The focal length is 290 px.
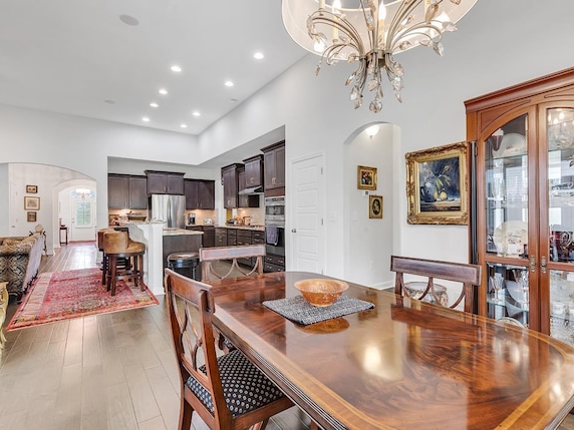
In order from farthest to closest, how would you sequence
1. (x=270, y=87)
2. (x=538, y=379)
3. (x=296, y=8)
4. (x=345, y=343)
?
1. (x=270, y=87)
2. (x=296, y=8)
3. (x=345, y=343)
4. (x=538, y=379)

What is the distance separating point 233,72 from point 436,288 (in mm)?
4504

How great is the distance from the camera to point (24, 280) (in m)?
4.24

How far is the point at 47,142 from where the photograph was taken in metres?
6.94

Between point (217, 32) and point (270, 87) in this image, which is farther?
point (270, 87)

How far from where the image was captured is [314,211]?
4420mm

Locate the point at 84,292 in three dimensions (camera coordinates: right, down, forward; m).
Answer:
(-3.15, 1.21, 4.64)

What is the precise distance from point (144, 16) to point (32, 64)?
2662 mm

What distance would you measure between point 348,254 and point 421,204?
139 cm

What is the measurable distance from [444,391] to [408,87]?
293 centimetres

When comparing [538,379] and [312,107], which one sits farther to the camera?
[312,107]

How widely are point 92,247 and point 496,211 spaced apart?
12399 millimetres

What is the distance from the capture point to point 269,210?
18.9 feet

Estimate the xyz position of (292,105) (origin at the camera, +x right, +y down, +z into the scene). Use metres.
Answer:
(0.10, -1.80, 4.80)

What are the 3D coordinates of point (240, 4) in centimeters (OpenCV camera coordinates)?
(-53, -242, 337)

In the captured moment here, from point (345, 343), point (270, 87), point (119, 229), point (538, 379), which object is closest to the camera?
point (538, 379)

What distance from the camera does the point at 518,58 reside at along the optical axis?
2170 millimetres

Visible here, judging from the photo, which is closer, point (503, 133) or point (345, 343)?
point (345, 343)

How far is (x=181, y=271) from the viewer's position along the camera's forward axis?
178 inches

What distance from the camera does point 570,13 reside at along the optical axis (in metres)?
1.92

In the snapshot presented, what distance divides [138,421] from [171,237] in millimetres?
3456

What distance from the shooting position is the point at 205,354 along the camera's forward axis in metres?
1.04

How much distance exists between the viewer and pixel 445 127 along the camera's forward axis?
2629 millimetres
